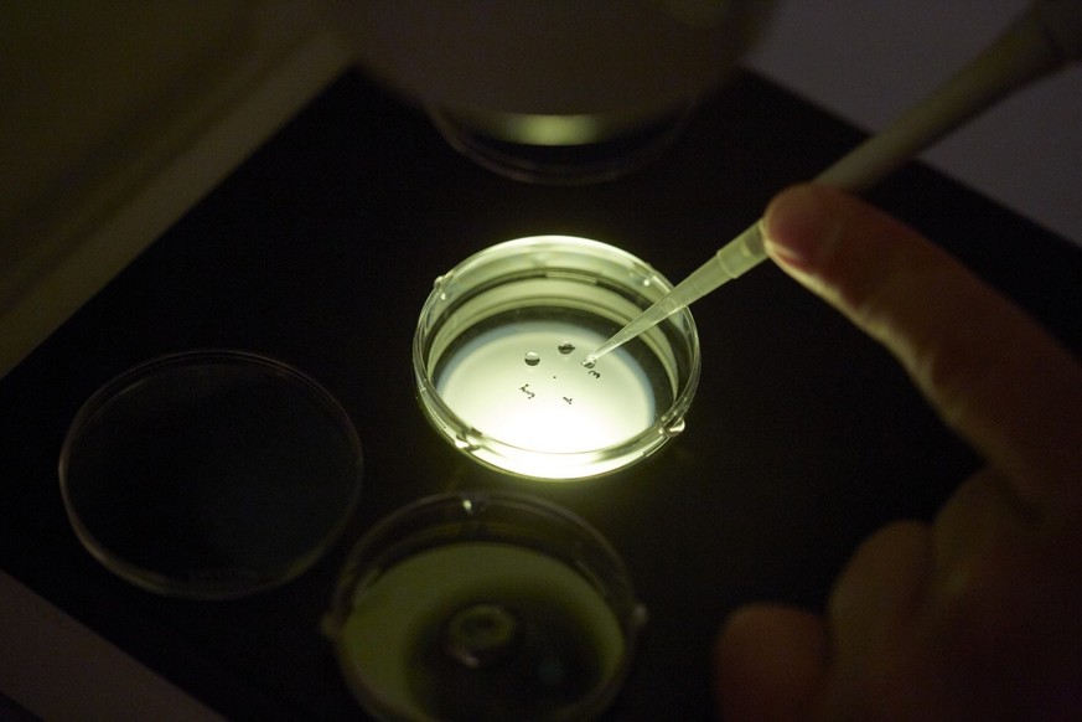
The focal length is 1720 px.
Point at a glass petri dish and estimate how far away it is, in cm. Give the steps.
Location: (211, 473)
Edge pixels: (60, 480), (360, 465)
Size in pixels = sqrt((360 - 60)^2 + (480 - 465)^2) = 300 px
Physical size: about 5.7 cm
Distance = focal length * physical size / size in pixels = 1720 * 5.7 / 300 = 32.7 cm
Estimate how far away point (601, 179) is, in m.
0.369
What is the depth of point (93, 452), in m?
0.327
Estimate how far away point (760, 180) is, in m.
0.372
